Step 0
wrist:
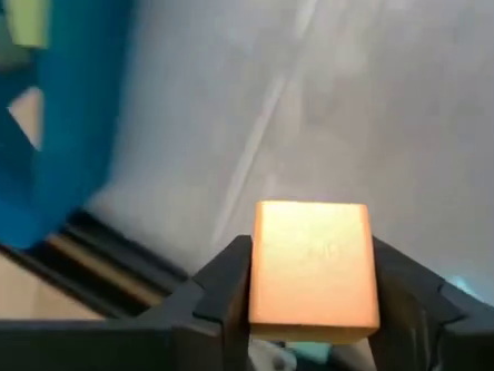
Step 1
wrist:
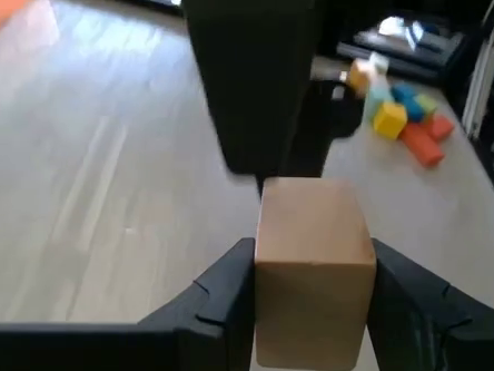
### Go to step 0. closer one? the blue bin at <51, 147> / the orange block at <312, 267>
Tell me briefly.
The orange block is nearer the lens.

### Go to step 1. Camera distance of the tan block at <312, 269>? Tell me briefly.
Its depth is about 3.4 inches.

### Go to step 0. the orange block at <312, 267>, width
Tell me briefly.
Looks like 1.1 inches.

